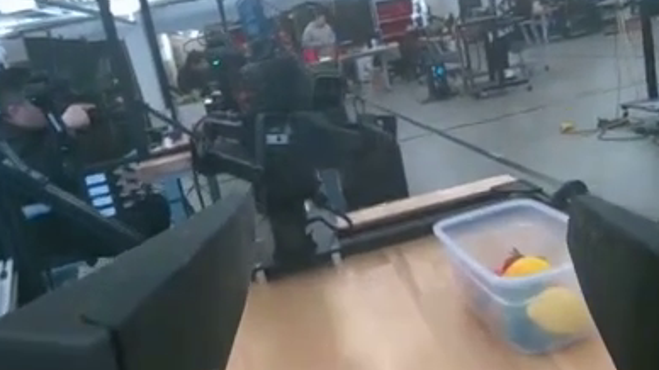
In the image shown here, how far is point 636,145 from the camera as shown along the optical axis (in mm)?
3718

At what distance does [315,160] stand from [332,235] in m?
0.206

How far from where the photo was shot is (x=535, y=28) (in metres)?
4.705

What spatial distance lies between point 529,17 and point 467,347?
15.651 feet

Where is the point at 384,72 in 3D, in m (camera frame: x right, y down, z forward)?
(0.499, -1.016, 4.868)

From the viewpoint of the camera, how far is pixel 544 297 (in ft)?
1.534

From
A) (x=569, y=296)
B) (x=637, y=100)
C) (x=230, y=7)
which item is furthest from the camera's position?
(x=230, y=7)

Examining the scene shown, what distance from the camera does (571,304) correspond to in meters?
0.476

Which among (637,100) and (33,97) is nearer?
(33,97)

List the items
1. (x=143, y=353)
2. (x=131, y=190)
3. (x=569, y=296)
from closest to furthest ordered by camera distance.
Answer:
(x=143, y=353) < (x=569, y=296) < (x=131, y=190)

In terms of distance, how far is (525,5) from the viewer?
184.06 inches

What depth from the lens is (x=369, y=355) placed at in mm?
541

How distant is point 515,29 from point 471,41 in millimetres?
402

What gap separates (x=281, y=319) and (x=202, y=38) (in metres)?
4.266

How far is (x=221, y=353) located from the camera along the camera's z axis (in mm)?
102

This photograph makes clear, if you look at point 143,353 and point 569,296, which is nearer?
point 143,353

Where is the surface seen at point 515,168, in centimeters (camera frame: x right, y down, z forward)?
(127.2, -11.2, 369.8)

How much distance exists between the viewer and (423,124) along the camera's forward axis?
180.18 inches

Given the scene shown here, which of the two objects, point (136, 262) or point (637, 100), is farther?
point (637, 100)

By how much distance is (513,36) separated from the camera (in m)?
4.749

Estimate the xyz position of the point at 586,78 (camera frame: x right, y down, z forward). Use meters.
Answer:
(2.234, -0.920, 4.600)

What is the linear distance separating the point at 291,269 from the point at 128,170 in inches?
49.88

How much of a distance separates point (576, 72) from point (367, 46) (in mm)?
1845
